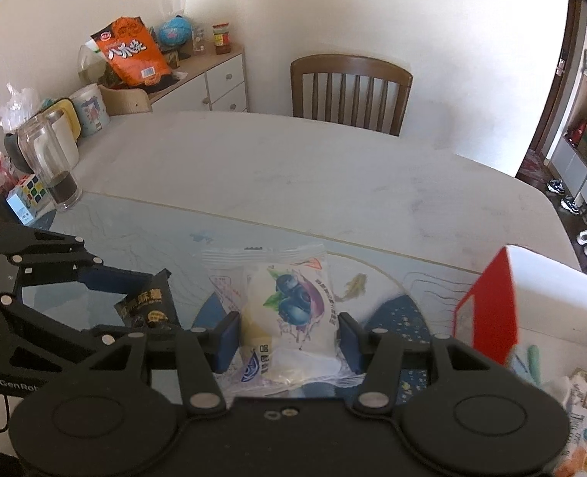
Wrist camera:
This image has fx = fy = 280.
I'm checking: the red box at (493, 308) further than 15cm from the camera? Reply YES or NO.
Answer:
YES
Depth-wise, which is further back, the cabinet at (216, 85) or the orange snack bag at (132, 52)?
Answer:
cabinet
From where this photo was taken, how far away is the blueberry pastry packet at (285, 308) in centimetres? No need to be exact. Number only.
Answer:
13
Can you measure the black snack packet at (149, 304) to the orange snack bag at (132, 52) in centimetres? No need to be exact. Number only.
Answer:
75
